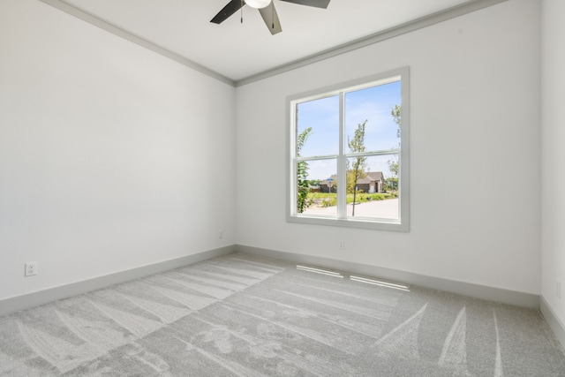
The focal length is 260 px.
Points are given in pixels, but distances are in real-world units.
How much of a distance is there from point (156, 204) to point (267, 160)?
1.73 m

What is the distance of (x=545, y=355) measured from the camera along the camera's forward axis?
1.71m

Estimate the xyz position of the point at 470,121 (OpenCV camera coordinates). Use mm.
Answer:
(1901, -677, 2635)

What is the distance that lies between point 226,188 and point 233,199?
26 cm

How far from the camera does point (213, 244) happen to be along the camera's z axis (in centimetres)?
416

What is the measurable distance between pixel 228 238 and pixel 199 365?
9.30 feet

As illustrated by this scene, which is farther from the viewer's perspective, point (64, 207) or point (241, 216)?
point (241, 216)

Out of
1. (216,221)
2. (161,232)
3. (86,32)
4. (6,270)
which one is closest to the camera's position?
(6,270)

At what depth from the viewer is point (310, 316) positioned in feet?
7.39

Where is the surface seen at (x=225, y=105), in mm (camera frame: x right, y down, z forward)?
(-958, -1396, 4395)

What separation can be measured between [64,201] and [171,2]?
2.25 m

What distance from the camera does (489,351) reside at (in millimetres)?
1758

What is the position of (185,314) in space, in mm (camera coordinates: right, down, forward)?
(-842, 1099, 2275)

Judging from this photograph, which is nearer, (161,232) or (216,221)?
(161,232)

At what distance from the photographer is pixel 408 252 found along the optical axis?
298 cm

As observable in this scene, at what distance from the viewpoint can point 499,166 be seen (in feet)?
8.21

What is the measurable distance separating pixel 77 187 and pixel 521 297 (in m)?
4.43

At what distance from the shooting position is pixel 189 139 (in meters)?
3.82

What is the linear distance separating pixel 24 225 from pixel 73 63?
166cm

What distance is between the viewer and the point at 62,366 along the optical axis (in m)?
1.60

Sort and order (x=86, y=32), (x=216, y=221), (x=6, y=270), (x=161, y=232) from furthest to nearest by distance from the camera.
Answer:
(x=216, y=221) > (x=161, y=232) > (x=86, y=32) > (x=6, y=270)

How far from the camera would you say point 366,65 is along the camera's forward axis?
3270mm

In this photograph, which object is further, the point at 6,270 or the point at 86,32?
the point at 86,32
